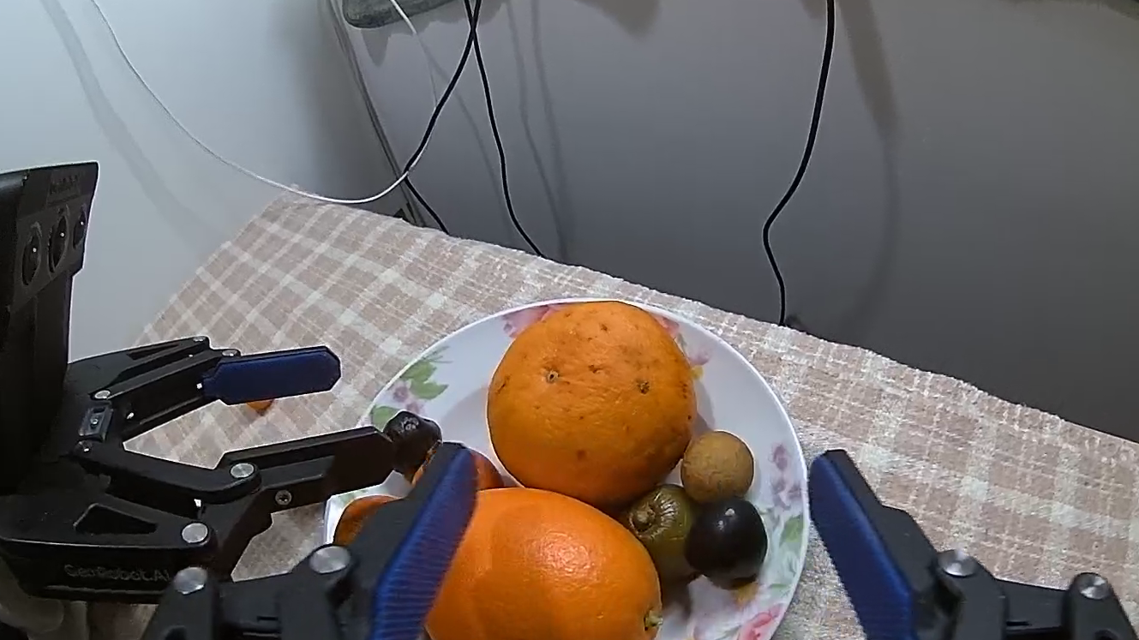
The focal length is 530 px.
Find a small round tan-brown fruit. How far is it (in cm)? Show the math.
Position in the image: (718, 464)
Edges: (680, 472), (753, 460)
Apparent size = sqrt((753 - 680)**2 + (472 - 460)**2) = 74 px
True size ~ 2.3 cm
Depth = focal length * true size / apparent size = 530 * 2.3 / 74 = 16.5 cm
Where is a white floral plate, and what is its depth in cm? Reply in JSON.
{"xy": [713, 631], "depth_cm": 13.7}
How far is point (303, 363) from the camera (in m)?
0.18
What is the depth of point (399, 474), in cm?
19.2
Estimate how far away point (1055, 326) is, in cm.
30.5
